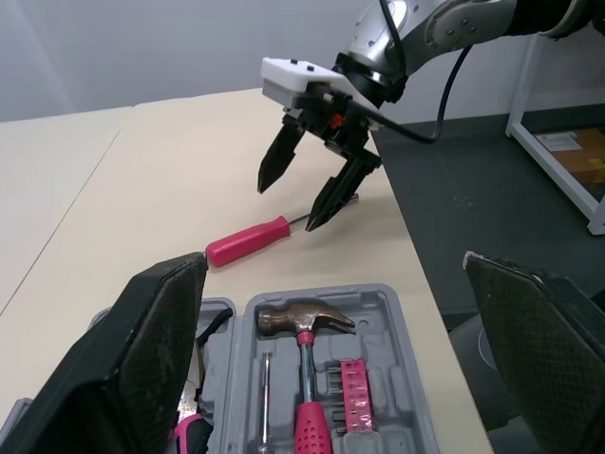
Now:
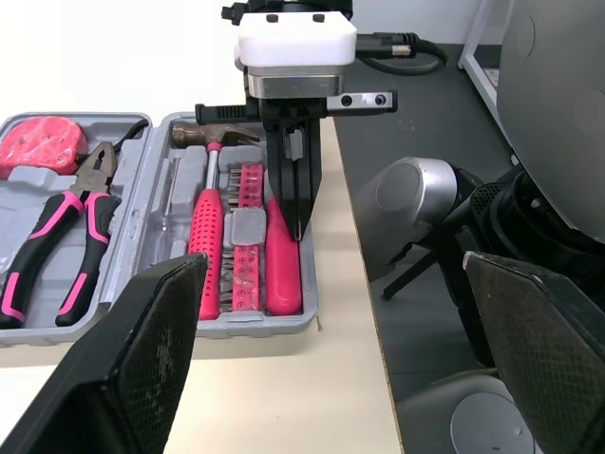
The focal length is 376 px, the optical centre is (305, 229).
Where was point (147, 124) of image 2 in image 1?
[231, 314]
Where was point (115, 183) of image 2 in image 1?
[205, 398]
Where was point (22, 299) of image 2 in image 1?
out of view
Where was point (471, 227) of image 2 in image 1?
out of view
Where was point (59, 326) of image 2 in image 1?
out of view
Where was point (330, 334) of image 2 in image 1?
out of view
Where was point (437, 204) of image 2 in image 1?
hidden
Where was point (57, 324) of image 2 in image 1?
out of view
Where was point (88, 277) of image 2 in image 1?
out of view
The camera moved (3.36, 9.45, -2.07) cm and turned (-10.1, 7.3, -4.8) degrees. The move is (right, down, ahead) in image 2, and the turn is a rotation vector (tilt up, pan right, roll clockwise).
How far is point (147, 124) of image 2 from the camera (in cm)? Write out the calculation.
In image 1: (231, 314)
Lens distortion: small
Without the rotation = (231, 314) rotated by (10.1, -7.3, 4.8) degrees = (178, 240)
Shift in y = 240 - 124 = 116 px
Pixels from centre = 240 - 229 = 11 px
Depth = (focal length · move down - pixels from centre · move ahead) / shift = (376 · 9.45 - 11 · (-2.07)) / 116 = (3553.2 - (-22.77)) / 116 = 3575.97 / 116 = 30.8 cm
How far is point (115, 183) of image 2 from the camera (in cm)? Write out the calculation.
In image 1: (205, 398)
Lens distortion: small
Without the rotation = (205, 398) rotated by (10.1, -7.3, 4.8) degrees = (148, 318)
Shift in y = 318 - 183 = 135 px
Pixels from centre = 318 - 229 = 89 px
Depth = (focal length · move down - pixels from centre · move ahead) / shift = (376 · 9.45 - 89 · (-2.07)) / 135 = (3553.2 - (-184.23)) / 135 = 3737.43 / 135 = 27.7 cm
